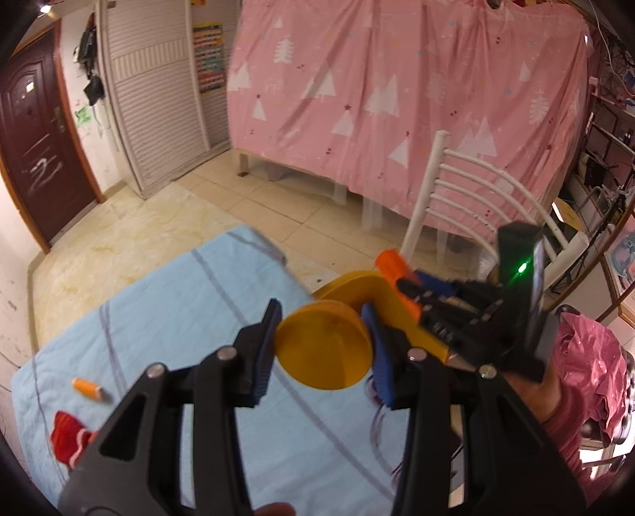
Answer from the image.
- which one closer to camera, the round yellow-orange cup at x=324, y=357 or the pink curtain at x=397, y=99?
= round yellow-orange cup
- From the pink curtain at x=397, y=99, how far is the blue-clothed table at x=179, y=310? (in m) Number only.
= 1.194
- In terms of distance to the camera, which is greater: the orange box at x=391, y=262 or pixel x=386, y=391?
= orange box at x=391, y=262
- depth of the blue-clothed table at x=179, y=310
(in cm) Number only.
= 24.0
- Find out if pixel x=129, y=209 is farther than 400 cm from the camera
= No
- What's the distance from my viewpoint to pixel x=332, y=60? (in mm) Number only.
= 991
